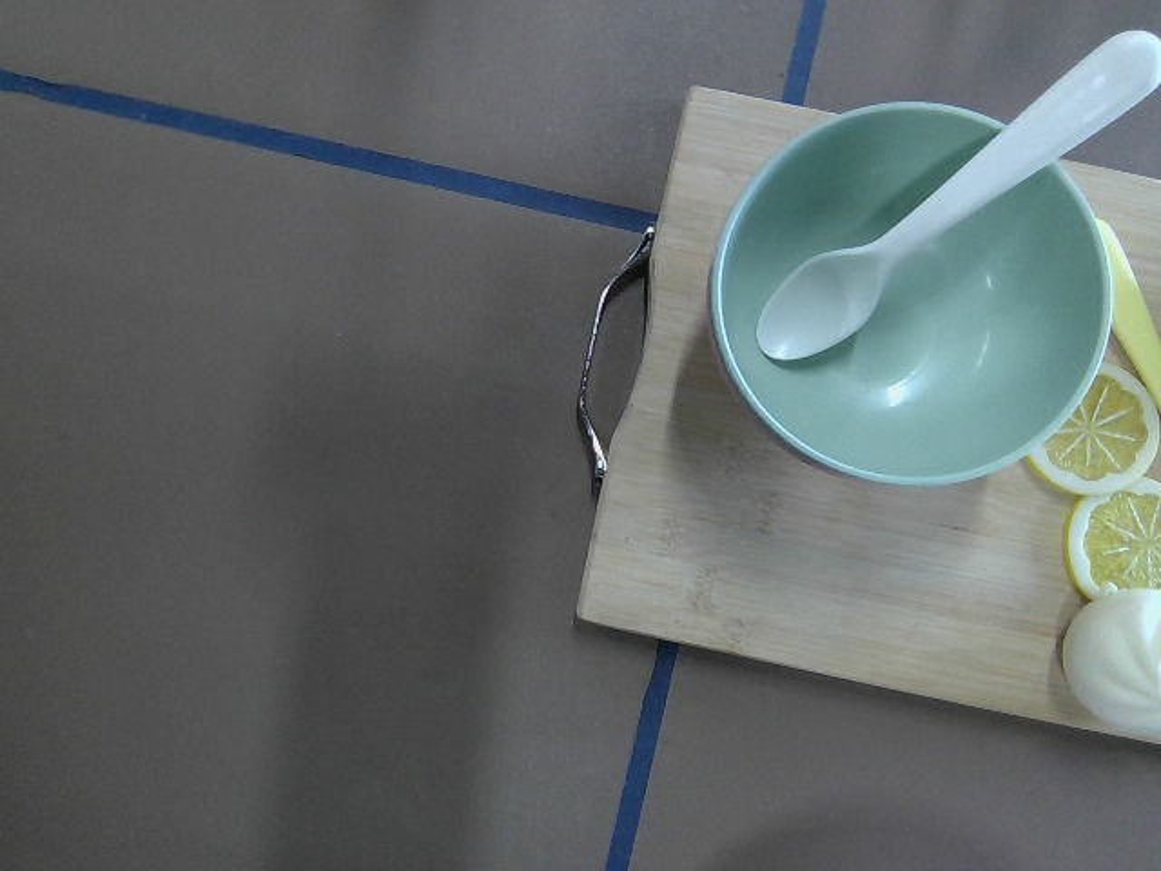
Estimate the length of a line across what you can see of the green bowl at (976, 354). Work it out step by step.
True span ≈ 13.5 cm
Edges: (753, 181), (1070, 411)
Span in the image = √((1070 - 753)² + (411 - 181)²) = 392 px
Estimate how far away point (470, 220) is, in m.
0.38
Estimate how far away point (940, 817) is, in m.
0.37
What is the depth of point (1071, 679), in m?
0.35
